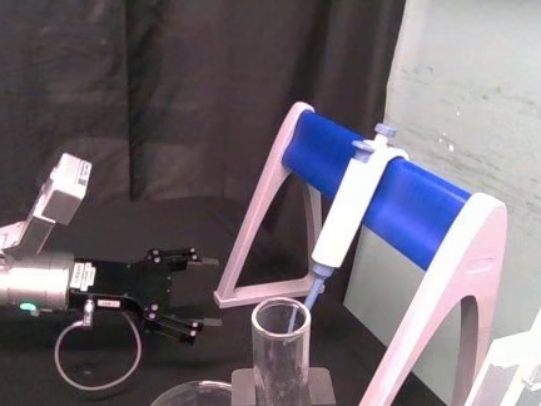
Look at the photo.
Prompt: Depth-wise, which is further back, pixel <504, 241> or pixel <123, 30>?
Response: pixel <123, 30>

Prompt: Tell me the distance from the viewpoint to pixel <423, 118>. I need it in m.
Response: 0.927 m

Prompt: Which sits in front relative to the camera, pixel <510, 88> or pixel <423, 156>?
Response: pixel <510, 88>

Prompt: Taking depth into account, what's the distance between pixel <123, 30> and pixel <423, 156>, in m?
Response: 0.574 m

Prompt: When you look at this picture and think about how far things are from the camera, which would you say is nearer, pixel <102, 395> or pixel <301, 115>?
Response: pixel <102, 395>

